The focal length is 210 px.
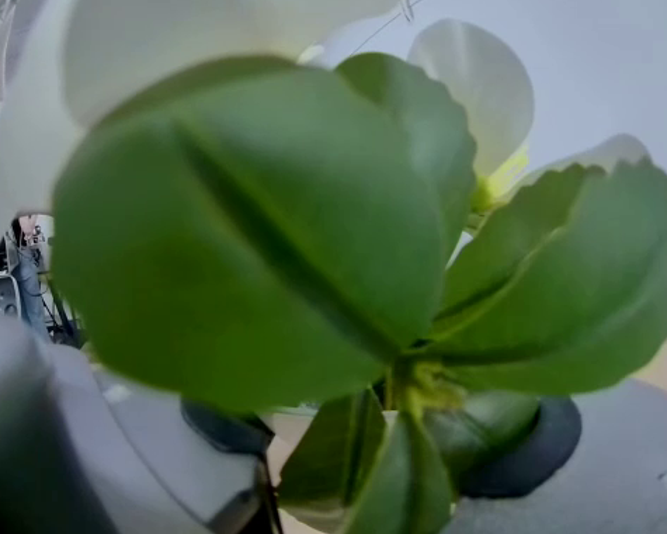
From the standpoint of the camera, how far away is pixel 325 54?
4.263ft

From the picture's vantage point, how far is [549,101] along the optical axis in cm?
32.7

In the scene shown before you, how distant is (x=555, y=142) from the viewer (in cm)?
36.5

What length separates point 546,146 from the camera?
1.288ft
